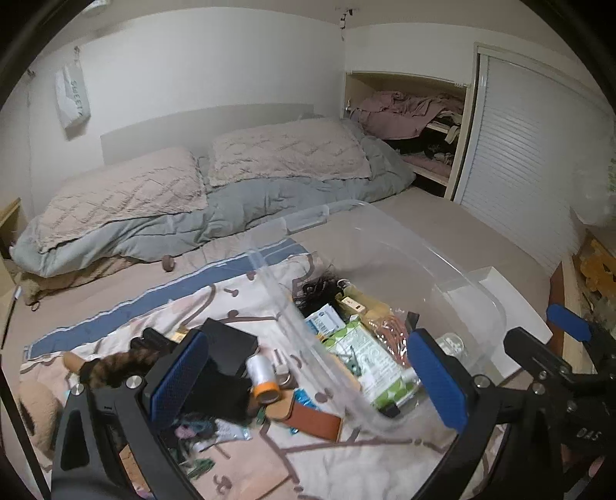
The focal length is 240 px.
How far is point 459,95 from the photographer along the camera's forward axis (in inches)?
31.40

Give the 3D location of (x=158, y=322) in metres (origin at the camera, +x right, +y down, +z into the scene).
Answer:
(-0.314, 0.129, 0.422)

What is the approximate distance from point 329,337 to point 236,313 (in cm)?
20.9

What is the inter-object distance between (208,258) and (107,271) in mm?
368

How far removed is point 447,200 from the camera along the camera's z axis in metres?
0.96

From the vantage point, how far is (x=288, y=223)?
422 millimetres

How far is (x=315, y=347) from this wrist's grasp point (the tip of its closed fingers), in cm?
11.5

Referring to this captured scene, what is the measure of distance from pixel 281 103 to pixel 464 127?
93.2cm

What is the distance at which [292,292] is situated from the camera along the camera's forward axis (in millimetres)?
535

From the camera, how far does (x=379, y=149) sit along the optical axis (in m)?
1.01

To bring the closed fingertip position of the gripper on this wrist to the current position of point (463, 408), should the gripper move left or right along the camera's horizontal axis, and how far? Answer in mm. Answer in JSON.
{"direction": "right", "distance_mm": 53}

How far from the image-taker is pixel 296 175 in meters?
0.87

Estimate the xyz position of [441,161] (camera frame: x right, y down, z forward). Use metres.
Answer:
(0.738, -0.554, 1.047)

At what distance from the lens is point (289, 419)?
1.014 ft

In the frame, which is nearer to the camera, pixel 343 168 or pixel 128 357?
pixel 128 357

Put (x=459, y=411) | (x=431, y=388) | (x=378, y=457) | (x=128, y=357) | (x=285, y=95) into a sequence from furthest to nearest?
1. (x=285, y=95)
2. (x=128, y=357)
3. (x=378, y=457)
4. (x=431, y=388)
5. (x=459, y=411)

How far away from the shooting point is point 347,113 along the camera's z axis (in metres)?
1.29

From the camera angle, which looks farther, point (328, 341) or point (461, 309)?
point (328, 341)

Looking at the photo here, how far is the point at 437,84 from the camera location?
788 millimetres

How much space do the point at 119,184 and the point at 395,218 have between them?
1025 mm

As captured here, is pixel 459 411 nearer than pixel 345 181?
Yes

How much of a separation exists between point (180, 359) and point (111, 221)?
72.4 cm

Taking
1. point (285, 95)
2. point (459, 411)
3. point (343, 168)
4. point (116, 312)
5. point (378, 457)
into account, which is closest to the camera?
point (459, 411)

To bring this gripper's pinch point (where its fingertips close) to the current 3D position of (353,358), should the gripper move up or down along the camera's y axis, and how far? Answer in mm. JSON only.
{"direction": "down", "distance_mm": 120}

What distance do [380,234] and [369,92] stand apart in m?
1.40

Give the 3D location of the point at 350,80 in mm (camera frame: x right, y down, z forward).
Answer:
(288, -1162, 1152)

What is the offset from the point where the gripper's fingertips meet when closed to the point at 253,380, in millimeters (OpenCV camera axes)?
(-80, 149, 198)
